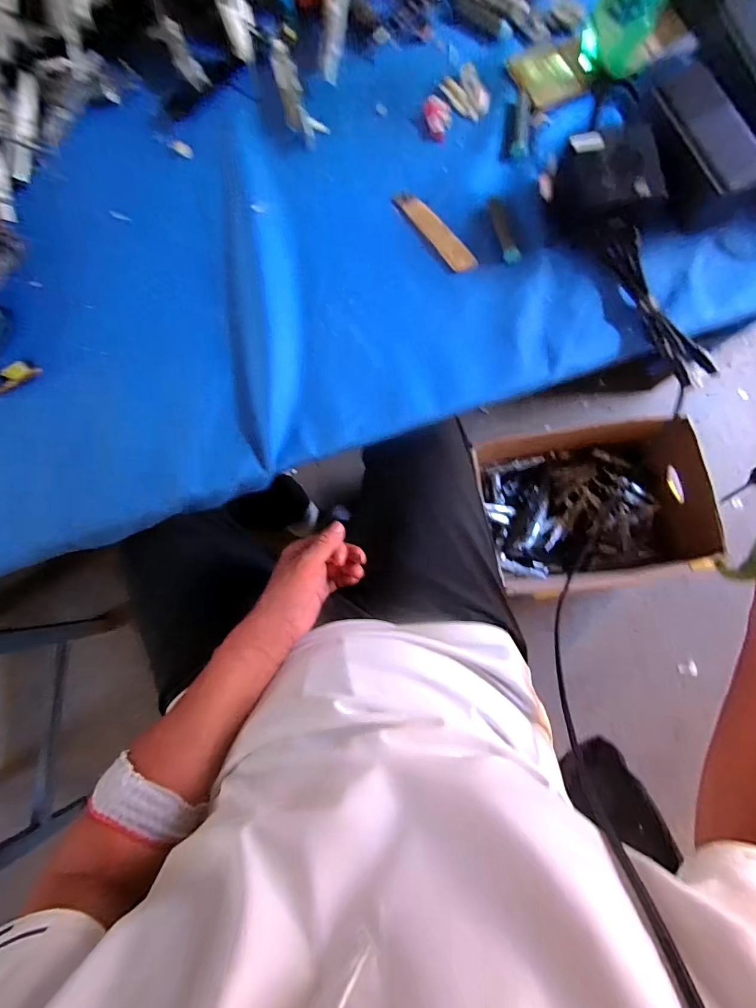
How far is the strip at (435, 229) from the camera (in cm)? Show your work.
Endpoints: (402, 194), (469, 271)
Actual span ≈ 9.9 cm
Span in the image = √((469 − 402)² + (271 − 194)²) = 102 px
Focal length ≈ 410 px
Distance from the camera = focal length × actual span / span in the image = 410 × 9.9 / 102 = 39.8 cm
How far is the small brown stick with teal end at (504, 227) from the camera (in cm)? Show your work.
Endpoints: (493, 198), (515, 263)
Actual span ≈ 6.7 cm
Span in the image = √((515 − 493)² + (263 − 198)²) = 69 px
Distance from the camera = focal length × actual span / span in the image = 410 × 6.7 / 69 = 39.8 cm
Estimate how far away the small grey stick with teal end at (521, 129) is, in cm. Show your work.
Endpoints: (524, 92), (516, 159)
Actual span ≈ 6.8 cm
Span in the image = √((524 − 516)² + (159 − 92)²) = 67 px
Distance from the camera = focal length × actual span / span in the image = 410 × 6.8 / 67 = 41.6 cm
